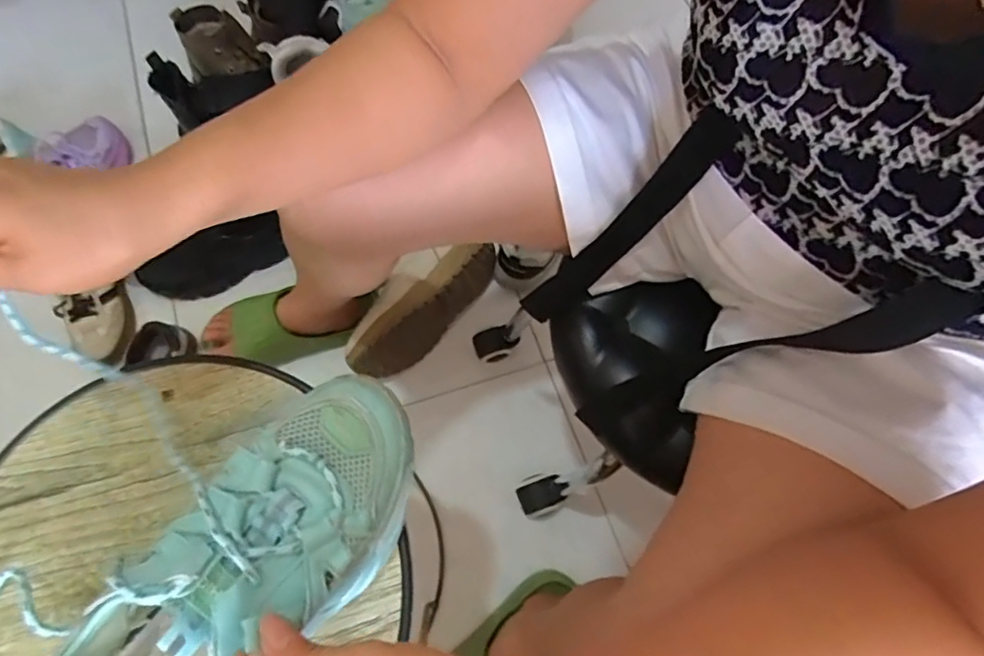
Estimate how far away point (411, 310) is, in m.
0.745
